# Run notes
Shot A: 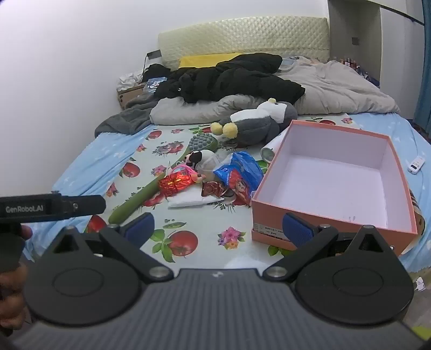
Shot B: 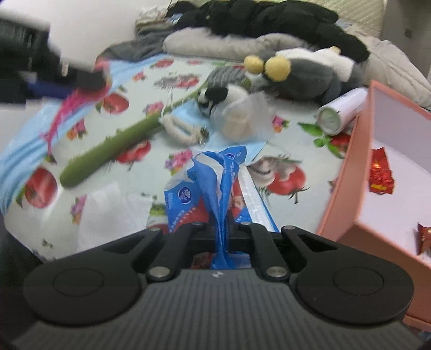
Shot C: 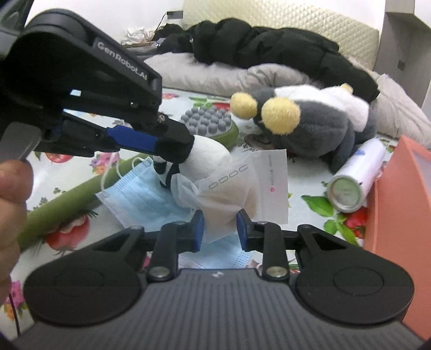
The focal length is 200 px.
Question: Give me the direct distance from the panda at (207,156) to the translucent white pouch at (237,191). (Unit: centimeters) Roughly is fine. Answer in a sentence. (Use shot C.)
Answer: The straight-line distance between the panda at (207,156) and the translucent white pouch at (237,191) is 5 centimeters.

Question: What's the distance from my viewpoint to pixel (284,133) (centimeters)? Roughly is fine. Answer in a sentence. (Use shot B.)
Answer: The distance between the lens and pixel (284,133) is 35 centimeters.

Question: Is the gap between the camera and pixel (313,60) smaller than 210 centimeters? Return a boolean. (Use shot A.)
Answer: true

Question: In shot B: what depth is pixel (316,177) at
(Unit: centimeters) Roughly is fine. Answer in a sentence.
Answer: The camera sees pixel (316,177) at a depth of 28 centimeters.

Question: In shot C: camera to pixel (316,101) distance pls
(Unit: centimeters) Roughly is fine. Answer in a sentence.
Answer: From where the picture was taken, pixel (316,101) is about 25 centimeters away.

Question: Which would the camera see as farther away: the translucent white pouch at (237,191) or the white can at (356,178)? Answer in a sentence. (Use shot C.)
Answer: Of the translucent white pouch at (237,191) and the white can at (356,178), the more distant from the viewpoint is the white can.

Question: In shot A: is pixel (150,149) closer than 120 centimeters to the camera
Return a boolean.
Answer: true

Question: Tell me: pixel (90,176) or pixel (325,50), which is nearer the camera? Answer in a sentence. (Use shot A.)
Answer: Checking pixel (90,176) against pixel (325,50), the one with less depth is pixel (90,176).

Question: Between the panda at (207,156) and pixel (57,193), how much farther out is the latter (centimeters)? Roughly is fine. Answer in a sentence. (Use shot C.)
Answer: Behind the panda at (207,156), at a greater camera distance, sits pixel (57,193), by 4 centimeters.

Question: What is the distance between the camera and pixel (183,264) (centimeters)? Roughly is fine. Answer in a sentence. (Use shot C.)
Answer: Pixel (183,264) sits 17 centimeters from the camera.

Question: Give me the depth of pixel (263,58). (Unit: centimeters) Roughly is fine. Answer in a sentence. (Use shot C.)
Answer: Measured from the camera, pixel (263,58) is 49 centimeters away.

